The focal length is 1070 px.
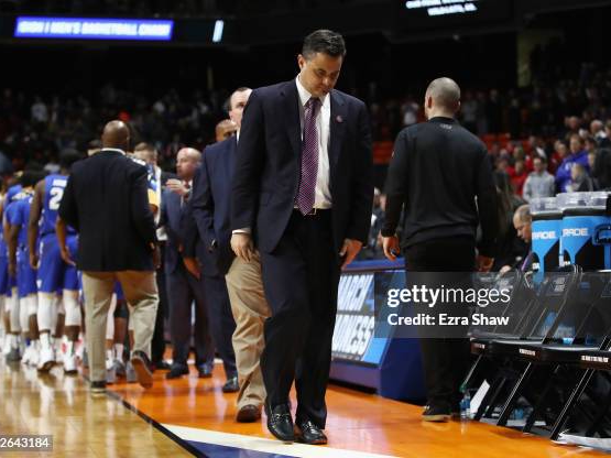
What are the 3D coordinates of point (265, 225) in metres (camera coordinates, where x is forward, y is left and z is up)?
(5.55, 0.21, 0.02)

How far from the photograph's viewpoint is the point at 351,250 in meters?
5.64

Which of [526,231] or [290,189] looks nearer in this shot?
[290,189]

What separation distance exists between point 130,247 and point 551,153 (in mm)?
12601

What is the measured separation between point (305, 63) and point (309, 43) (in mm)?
125

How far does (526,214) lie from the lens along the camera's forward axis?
8.36 metres

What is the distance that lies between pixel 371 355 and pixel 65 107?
69.2 ft

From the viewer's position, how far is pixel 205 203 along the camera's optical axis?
24.8 ft

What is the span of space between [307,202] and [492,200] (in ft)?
5.02

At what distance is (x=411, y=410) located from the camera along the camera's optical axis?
7.18 metres

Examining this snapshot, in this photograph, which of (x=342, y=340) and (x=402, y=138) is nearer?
(x=402, y=138)

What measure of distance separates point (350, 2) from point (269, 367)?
2080 cm

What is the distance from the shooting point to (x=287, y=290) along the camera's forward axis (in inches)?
214

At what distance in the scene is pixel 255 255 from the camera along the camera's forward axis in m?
6.42

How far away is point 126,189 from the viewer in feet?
27.8

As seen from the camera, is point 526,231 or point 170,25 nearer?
point 526,231

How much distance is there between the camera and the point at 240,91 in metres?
7.35

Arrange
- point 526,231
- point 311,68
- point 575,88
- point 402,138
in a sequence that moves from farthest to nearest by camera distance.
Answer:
1. point 575,88
2. point 526,231
3. point 402,138
4. point 311,68

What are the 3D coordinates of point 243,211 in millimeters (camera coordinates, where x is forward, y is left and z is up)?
(5600, 322, 89)

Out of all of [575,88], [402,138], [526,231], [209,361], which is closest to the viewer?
[402,138]

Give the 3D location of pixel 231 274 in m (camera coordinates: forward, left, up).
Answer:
(6.78, 0.47, -0.29)

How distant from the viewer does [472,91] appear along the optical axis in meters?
26.6

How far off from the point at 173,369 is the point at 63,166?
7.46ft
